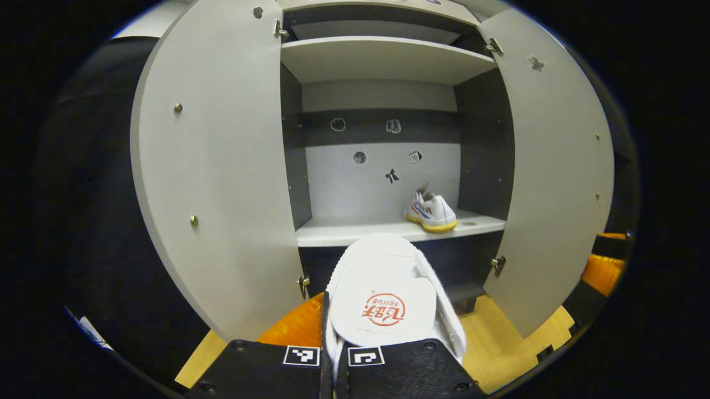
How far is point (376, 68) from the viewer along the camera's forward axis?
1.607ft

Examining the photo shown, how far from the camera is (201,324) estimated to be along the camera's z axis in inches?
20.60

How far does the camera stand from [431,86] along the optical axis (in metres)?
0.553

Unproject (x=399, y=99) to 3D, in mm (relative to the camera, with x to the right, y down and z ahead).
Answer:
(142, -353, 558)

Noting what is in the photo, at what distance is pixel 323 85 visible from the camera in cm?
52.5

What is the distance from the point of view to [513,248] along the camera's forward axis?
0.371m

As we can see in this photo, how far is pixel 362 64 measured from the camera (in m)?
0.473

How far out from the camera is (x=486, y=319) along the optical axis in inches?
13.65

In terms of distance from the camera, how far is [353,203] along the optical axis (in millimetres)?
624

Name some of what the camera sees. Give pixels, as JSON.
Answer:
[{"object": "shelf", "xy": [342, 233]}]
